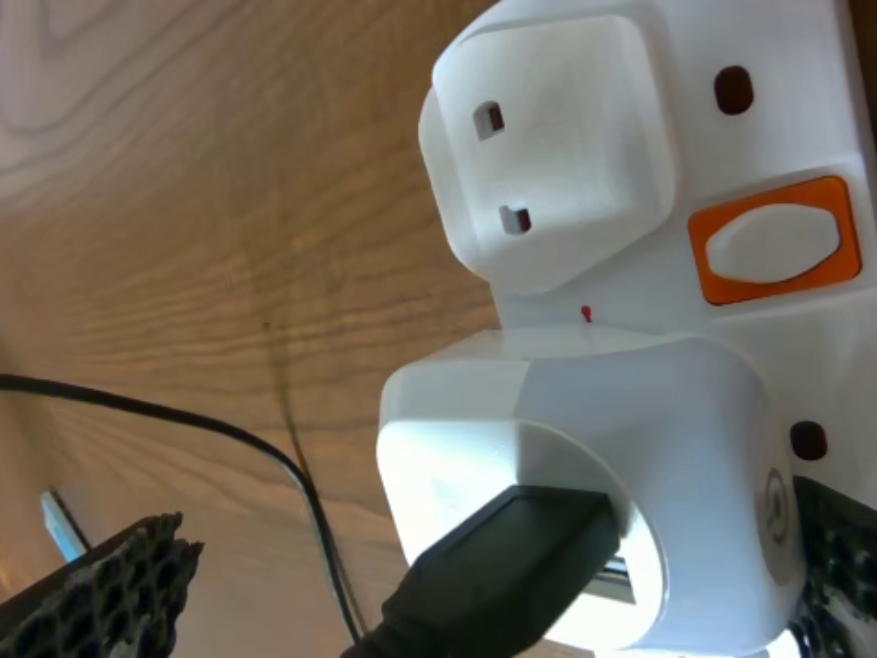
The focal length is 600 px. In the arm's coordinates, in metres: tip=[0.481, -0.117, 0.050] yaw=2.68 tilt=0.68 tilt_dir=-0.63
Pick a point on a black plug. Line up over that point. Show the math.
Black plug: at (490, 585)
Spot straight below the gripper: (464, 536)
Offset right in the picture ≈ 0.021 m
Offset up in the picture ≈ 0.018 m (as if seen from straight overhead; perspective puts the point's pixel below the landing spot)
Picture right, in the arm's axes = (cos(yaw), sin(yaw)) = (cos(2.68), sin(2.68)) = (-0.895, 0.445)
Picture up, in the arm's axes = (-sin(yaw), cos(yaw)) = (-0.445, -0.895)
Move = offset right · picture right + offset up · picture up = 0.021 · (-0.895, 0.445) + 0.018 · (-0.445, -0.895) = (-0.027, -0.007) m
Goal = tip + move = (0.481, -0.117) + (-0.027, -0.007) = (0.454, -0.124) m
Distance to move = √((-0.027)² + (-0.007)²) = 0.028 m
Lined up before the move (within 0.02 m)? 0.028 ≥ 0.02, so no
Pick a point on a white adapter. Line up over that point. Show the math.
White adapter: at (646, 140)
Spot straight below the gripper: (464, 536)
Offset right in the picture ≈ 0.013 m
Offset up in the picture ≈ 0.062 m
Picture right, in the arm's axes = (cos(yaw), sin(yaw)) = (cos(2.68), sin(2.68)) = (-0.895, 0.445)
Picture up, in the arm's axes = (-sin(yaw), cos(yaw)) = (-0.445, -0.895)
Move = offset right · picture right + offset up · picture up = 0.013 · (-0.895, 0.445) + 0.062 · (-0.445, -0.895) = (-0.039, -0.050) m
Goal = tip + move = (0.481, -0.117) + (-0.039, -0.050) = (0.442, -0.167) m
Distance to move = √((-0.039)² + (-0.050)²) = 0.063 m
Lined up before the move (within 0.02 m)? 0.063 ≥ 0.02, so no
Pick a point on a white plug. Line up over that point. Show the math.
White plug: at (543, 121)
Spot straight below the gripper: (464, 536)
Offset right in the picture ≈ -0.005 m (as if seen from straight overhead; perspective puts the point's pixel right of the landing spot)
Offset up in the picture ≈ 0.064 m
Picture right, in the arm's axes = (cos(yaw), sin(yaw)) = (cos(2.68), sin(2.68)) = (-0.895, 0.445)
Picture up, in the arm's axes = (-sin(yaw), cos(yaw)) = (-0.445, -0.895)
Move = offset right · picture right + offset up · picture up = -0.005 · (-0.895, 0.445) + 0.064 · (-0.445, -0.895) = (-0.024, -0.060) m
Goal = tip + move = (0.481, -0.117) + (-0.024, -0.060) = (0.457, -0.177) m
Distance to move = √((-0.024)² + (-0.060)²) = 0.065 m
Lined up before the move (within 0.02 m)? 0.065 ≥ 0.02, so no
